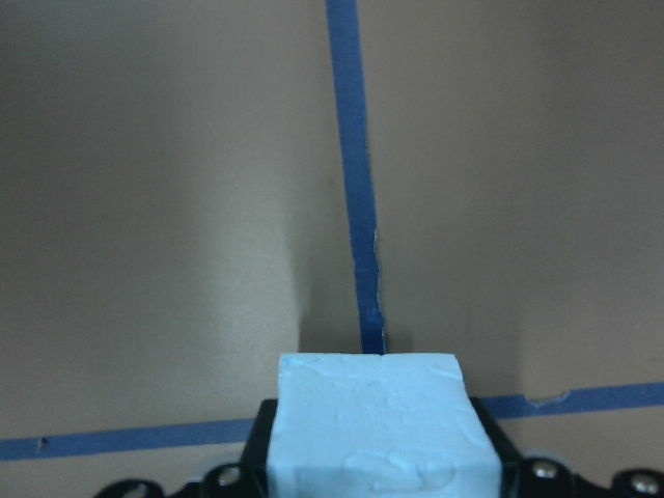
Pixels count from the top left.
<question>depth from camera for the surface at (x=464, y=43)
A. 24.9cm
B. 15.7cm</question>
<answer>B</answer>
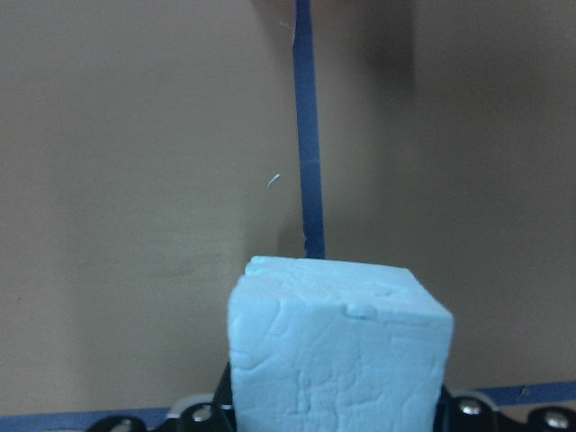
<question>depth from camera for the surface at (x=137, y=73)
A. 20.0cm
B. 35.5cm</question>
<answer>A</answer>
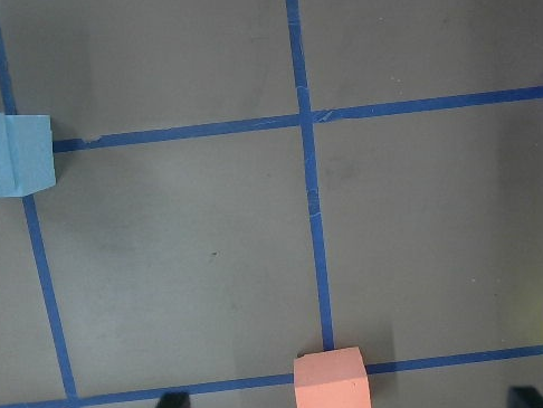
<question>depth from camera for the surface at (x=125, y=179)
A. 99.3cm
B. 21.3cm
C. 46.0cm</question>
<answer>C</answer>
